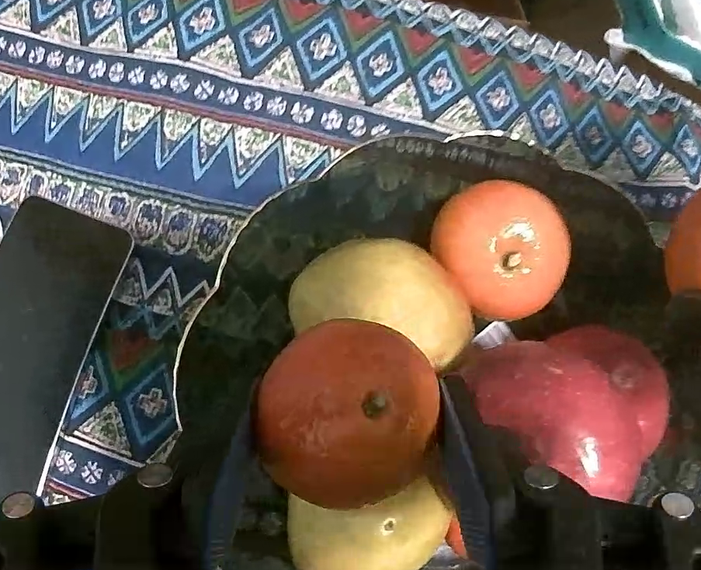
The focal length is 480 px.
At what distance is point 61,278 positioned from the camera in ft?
0.651

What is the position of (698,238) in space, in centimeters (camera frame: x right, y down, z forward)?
(11.5, -1.4, 12.6)

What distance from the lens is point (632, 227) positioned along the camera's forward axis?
201 millimetres

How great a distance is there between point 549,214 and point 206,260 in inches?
6.30

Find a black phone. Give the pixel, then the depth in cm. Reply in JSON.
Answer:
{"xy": [30, 345], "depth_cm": 18.6}

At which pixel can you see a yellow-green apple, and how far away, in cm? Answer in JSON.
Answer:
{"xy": [376, 294], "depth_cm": 16.2}

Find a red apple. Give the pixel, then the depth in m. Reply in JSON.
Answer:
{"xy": [574, 407], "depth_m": 0.118}

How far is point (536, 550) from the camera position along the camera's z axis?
0.199 ft

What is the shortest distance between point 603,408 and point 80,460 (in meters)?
0.210

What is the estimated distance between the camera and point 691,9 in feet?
1.200

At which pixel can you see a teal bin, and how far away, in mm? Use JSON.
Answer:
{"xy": [695, 58], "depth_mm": 351}

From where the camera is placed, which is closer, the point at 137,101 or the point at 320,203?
the point at 320,203

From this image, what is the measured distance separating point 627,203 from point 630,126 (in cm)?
10.6

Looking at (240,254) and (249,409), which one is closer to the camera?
(249,409)

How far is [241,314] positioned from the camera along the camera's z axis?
0.578ft

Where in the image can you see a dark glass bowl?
[286, 236]

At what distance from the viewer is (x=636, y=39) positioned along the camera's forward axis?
371 millimetres

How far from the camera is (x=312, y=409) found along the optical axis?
0.094m

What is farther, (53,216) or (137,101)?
(137,101)

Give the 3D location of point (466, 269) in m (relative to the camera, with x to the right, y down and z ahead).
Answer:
(0.047, -0.006, 0.190)

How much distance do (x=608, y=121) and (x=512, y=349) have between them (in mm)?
211

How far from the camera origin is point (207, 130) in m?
0.233
